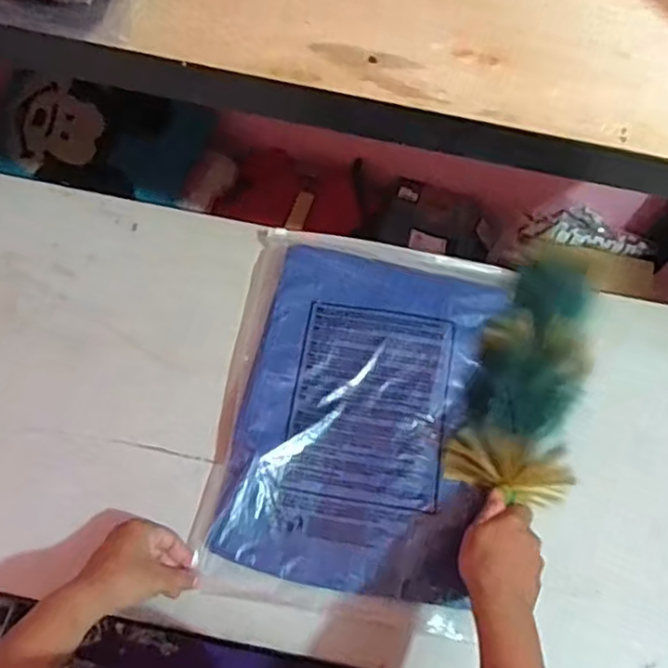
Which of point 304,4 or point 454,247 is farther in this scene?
point 454,247

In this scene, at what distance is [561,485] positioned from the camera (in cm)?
62.6

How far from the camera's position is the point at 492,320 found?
0.71 metres

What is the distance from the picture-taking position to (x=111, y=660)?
3.759 feet

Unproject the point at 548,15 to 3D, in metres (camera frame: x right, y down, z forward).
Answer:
(0.242, -0.360, 0.741)

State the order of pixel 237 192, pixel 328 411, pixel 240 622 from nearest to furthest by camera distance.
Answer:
pixel 240 622, pixel 328 411, pixel 237 192

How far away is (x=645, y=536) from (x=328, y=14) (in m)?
0.65

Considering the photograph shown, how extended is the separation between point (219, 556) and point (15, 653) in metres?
0.20

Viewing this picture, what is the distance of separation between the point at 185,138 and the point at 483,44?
2.001 feet

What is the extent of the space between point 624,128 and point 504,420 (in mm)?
325

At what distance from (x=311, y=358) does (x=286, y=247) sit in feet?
0.46

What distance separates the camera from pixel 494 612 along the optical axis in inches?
19.90

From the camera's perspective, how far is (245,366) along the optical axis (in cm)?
69.4

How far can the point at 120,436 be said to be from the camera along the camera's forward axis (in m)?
0.67

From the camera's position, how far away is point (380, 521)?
633mm

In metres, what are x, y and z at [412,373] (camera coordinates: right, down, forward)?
(0.082, 0.041, 0.688)

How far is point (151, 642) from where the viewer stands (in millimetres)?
1179

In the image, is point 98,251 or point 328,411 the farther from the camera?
point 98,251

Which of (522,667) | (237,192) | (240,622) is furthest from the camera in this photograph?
(237,192)

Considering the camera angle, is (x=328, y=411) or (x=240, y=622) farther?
(x=328, y=411)

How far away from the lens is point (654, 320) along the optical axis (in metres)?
0.76

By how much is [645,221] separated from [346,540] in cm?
97.6

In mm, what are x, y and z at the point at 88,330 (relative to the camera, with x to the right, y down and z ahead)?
(-272, -4, 723)
